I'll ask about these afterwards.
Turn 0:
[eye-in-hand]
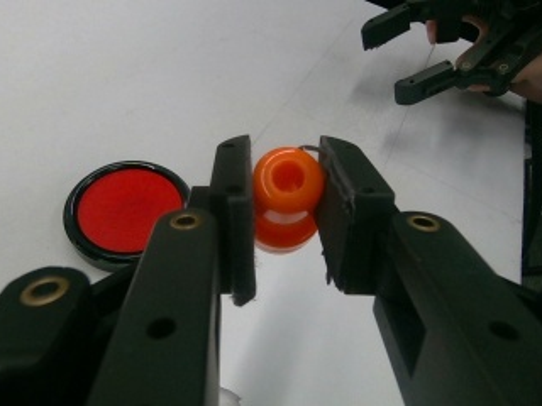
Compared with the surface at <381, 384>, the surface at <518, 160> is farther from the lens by fourteen centimetres.
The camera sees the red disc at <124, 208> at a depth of twenty centimetres.
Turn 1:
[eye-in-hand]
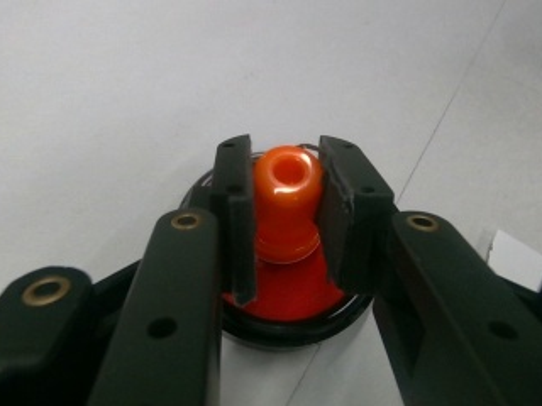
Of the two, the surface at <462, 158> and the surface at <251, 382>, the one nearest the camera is the surface at <251, 382>.
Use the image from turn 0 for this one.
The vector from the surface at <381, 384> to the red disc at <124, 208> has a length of sixteen centimetres.
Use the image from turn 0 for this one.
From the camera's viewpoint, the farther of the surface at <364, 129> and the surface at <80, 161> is the surface at <364, 129>.
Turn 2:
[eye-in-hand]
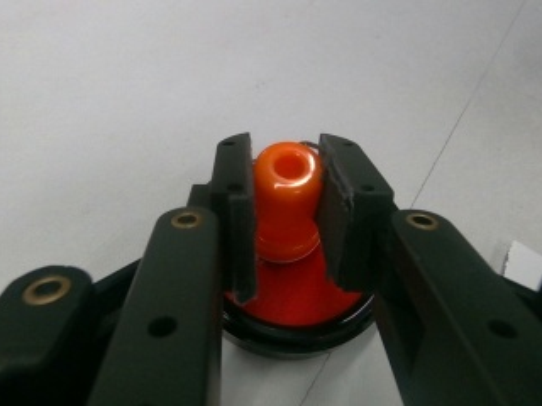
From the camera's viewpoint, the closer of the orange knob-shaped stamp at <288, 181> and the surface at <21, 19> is the orange knob-shaped stamp at <288, 181>.
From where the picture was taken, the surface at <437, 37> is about twenty-two centimetres away.
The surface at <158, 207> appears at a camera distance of thirteen centimetres.
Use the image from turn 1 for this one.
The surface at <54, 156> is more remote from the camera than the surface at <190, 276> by eight centimetres.
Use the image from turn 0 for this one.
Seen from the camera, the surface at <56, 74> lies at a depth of twenty-six centimetres.
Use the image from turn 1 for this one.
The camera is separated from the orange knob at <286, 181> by ten centimetres.
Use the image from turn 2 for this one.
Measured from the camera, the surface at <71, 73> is seventeen centimetres away.
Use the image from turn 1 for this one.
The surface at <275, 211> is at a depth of ten centimetres.
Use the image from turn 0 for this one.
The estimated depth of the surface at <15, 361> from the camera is five centimetres.
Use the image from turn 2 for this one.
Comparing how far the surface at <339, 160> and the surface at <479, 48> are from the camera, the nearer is the surface at <339, 160>.
